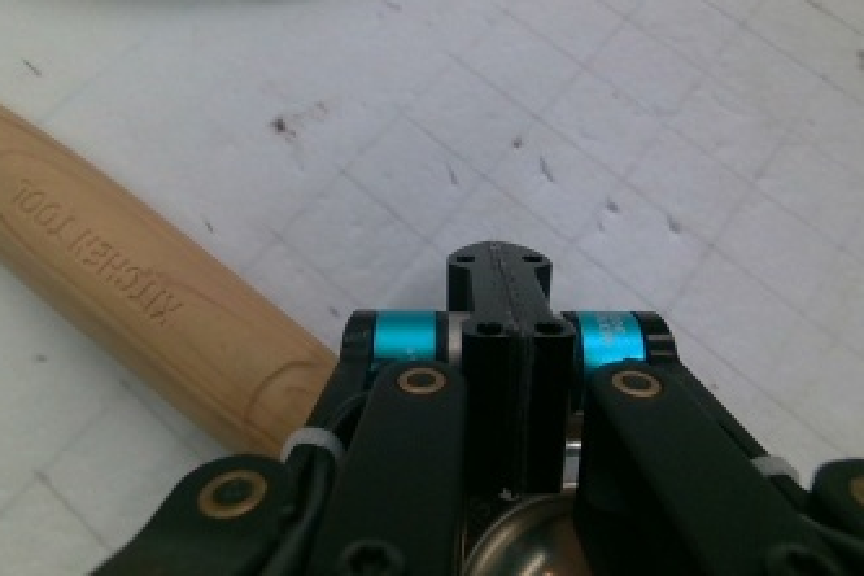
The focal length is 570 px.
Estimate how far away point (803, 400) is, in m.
0.11
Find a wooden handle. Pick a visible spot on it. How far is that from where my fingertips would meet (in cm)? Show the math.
Where the fingertips would meet: at (486, 301), depth ≈ 11.4 cm
Wooden handle: at (105, 258), depth ≈ 9.5 cm
Ahead = object depth − fingertip depth = 9.5 − 11.4 = -1.9 cm
Right of the fingertips ≈ -6.6 cm
Down from the fingertips ≈ -0.8 cm
Straight-line distance = √(ahead² + right² + down²) = √((-1.9)² + (-6.6)² + (-0.8)²) = 6.9 cm
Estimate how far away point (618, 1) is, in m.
0.14
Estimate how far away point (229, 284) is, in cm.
9.7
